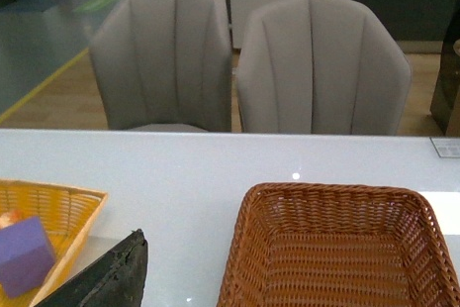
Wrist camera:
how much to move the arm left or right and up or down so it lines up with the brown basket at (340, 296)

2.6 inches right; 12.2 inches down

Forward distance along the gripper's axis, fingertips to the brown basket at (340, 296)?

about 9.8 inches

